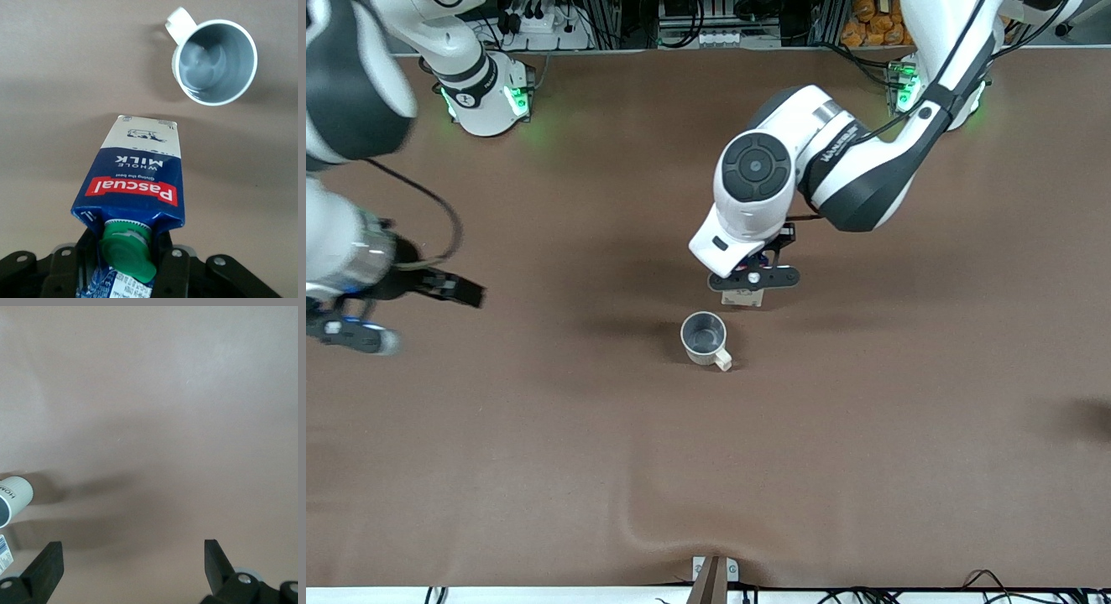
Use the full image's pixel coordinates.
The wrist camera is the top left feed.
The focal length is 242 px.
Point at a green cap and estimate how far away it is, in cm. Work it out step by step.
Position in the image: (127, 249)
Opposite edges: (122, 220), (130, 276)
Size in pixels = √((130 − 122)² + (276 − 220)²) = 57 px
True size ≈ 3.3 cm
Distance from the camera = focal length × true size ÷ size in pixels = 242 × 3.3 ÷ 57 = 14.0 cm
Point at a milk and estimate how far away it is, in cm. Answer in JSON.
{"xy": [135, 180], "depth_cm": 16.1}
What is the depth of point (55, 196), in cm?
42.0
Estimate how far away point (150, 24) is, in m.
0.316
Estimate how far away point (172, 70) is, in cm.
33.6
